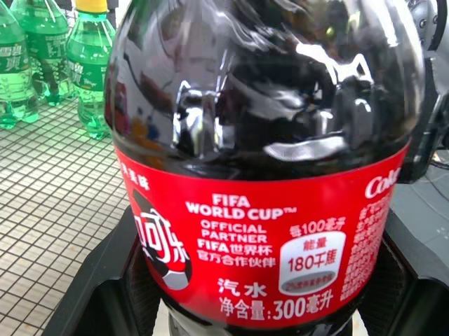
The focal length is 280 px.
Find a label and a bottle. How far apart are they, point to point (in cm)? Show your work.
Label: at (273, 253), depth ≈ 5.3 cm
Bottle: at (271, 218), depth ≈ 5.0 cm
Difference in the image plane ≈ 0.7 cm
Depth difference = 5.3 − 5.0 = 0.3 cm
Total distance = √(difference in the image plane² + depth difference²) = √(0.7² + 0.3²) = 0.8 cm
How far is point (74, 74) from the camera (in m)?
0.292
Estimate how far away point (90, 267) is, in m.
0.063
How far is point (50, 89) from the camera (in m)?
0.361
